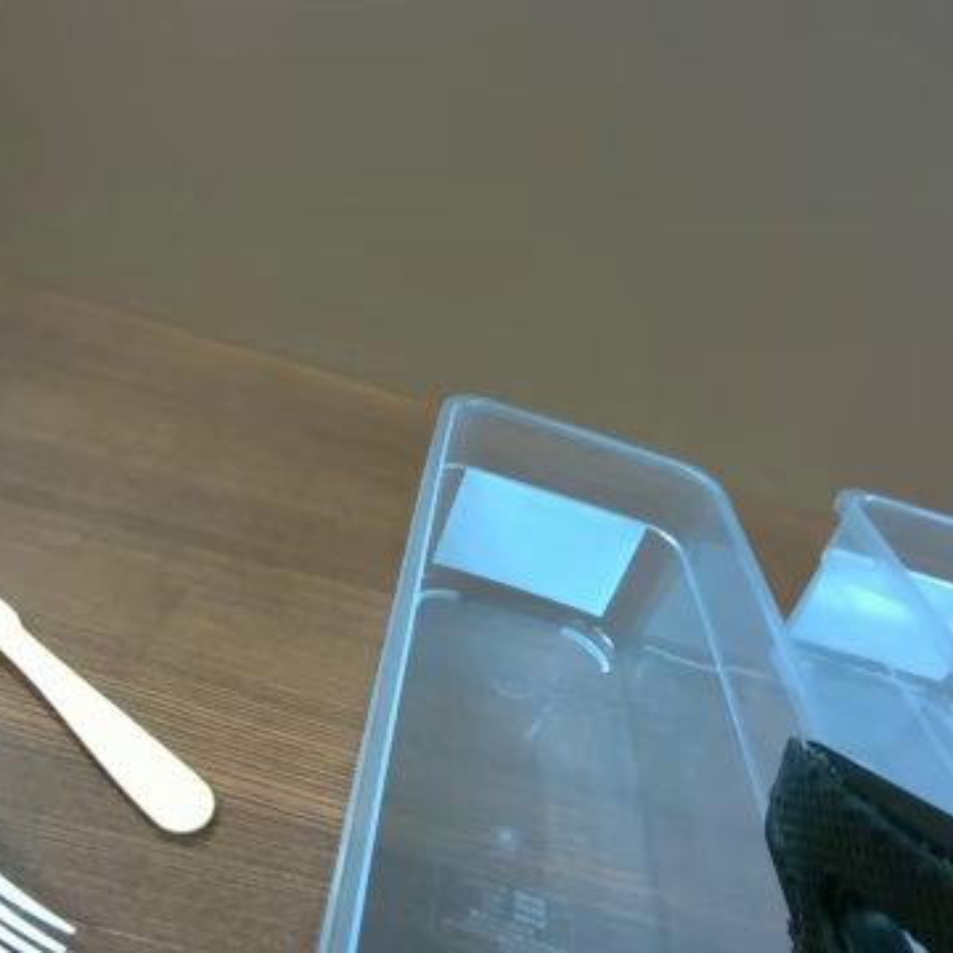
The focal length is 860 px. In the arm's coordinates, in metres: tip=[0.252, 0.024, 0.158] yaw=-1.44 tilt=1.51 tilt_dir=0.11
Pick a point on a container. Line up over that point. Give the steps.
Container: at (583, 718)
Spot straight below the gripper: below the picture
Gap right in the picture ≈ 0.148 m
Gap up in the picture ≈ 0.210 m
Picture right, in the arm's axes = (cos(yaw), sin(yaw)) = (cos(-1.44), sin(-1.44)) = (0.130, -0.991)
Picture up, in the arm's axes = (-sin(yaw), cos(yaw)) = (0.991, 0.130)
Move = gap right * picture right + gap up * picture up = 0.148 * (0.130, -0.991) + 0.210 * (0.991, 0.130) = (0.227, -0.119) m
New position = tip + move = (0.252, 0.024) + (0.227, -0.119) = (0.479, -0.095) m
Distance to move = sqrt(0.227^2 + (-0.119)^2) = 0.256 m
Already lined up (within 0.02 m)? 0.256 >= 0.02, so no
